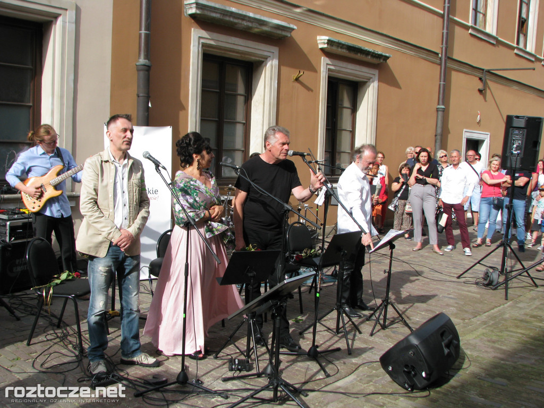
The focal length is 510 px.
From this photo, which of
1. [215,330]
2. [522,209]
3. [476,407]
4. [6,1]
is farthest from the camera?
[522,209]

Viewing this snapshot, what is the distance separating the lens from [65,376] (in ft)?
12.9

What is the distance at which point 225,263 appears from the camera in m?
4.71

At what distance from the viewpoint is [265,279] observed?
13.2 feet

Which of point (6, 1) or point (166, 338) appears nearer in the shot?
point (166, 338)

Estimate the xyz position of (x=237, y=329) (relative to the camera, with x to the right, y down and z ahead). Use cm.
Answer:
(-30, 109, 439)

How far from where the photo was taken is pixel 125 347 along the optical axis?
13.5 feet

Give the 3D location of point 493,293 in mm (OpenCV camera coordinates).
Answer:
(3065, 1240, 7039)

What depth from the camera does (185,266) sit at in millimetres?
3887

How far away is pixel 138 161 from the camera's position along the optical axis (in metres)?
4.17

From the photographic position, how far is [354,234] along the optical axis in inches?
198

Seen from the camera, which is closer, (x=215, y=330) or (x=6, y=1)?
(x=215, y=330)

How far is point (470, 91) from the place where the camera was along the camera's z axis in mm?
15023

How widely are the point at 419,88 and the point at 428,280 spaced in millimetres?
6963

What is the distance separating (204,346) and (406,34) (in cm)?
1040

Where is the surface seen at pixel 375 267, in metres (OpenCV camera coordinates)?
(1.68, 1.03, 8.23)

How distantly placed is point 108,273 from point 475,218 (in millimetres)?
11478

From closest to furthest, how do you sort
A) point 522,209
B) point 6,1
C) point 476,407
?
point 476,407 < point 6,1 < point 522,209

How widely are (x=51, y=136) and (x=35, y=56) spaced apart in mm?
1426

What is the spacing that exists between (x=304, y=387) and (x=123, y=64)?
5.26 m

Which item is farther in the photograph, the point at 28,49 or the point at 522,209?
the point at 522,209

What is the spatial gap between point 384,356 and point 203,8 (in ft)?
19.8

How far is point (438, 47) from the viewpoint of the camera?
13523 millimetres
